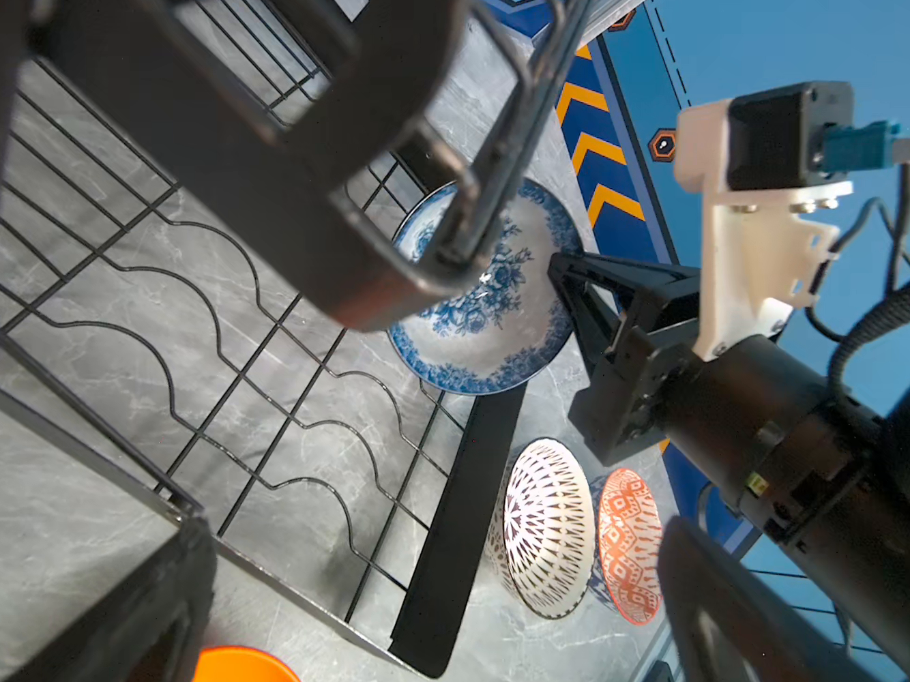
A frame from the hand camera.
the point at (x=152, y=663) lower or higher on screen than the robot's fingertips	lower
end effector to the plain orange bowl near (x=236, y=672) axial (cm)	4.8
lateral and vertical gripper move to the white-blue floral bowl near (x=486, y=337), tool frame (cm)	3.2 to the right, then 7.3 down
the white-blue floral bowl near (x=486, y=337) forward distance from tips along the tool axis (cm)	18.6
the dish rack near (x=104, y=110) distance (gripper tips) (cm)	8.9
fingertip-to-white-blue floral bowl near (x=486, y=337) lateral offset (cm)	3.2 to the right
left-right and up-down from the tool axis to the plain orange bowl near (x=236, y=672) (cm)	8.8 to the left, then 14.5 down
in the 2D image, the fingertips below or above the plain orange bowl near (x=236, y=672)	above
